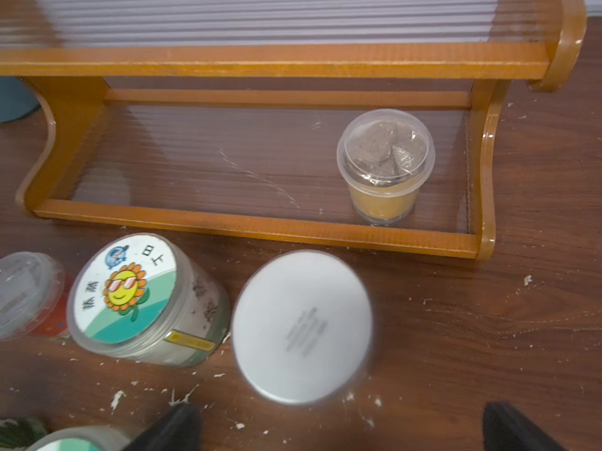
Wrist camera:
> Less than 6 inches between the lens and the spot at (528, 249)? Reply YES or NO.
NO
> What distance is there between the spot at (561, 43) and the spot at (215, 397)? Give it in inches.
Looks like 13.0 inches.
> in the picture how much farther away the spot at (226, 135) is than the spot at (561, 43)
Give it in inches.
Depth difference is 10.7 inches.
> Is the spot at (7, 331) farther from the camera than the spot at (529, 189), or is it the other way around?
My answer is the spot at (529, 189).
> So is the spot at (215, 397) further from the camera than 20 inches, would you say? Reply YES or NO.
NO
